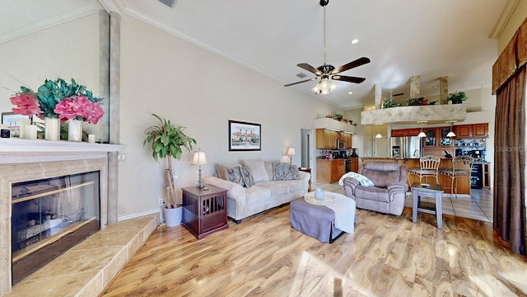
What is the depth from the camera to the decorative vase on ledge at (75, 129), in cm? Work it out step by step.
Edge pixels: (75, 119), (75, 141)
True size across the line of sight ~ 24.6 cm
Size in pixels = 141 - 119 = 22 px
Focal length ~ 190 px
Distance = focal length * true size / size in pixels = 190 * 24.6 / 22 = 212.5 cm
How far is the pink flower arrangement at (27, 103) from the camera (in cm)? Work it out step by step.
Edge pixels: (11, 103), (39, 103)
True size across the line of sight ~ 25.5 cm
Size in pixels = 39 - 11 = 28 px
Distance = focal length * true size / size in pixels = 190 * 25.5 / 28 = 173.0 cm
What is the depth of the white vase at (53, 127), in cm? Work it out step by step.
Edge pixels: (52, 117), (52, 140)
True size across the line of sight ~ 22.8 cm
Size in pixels = 140 - 117 = 23 px
Distance = focal length * true size / size in pixels = 190 * 22.8 / 23 = 188.3 cm
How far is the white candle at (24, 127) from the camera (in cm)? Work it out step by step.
Edge pixels: (25, 118), (24, 138)
True size across the line of sight ~ 18.3 cm
Size in pixels = sqrt((25 - 24)**2 + (138 - 118)**2) = 20 px
Distance = focal length * true size / size in pixels = 190 * 18.3 / 20 = 173.8 cm
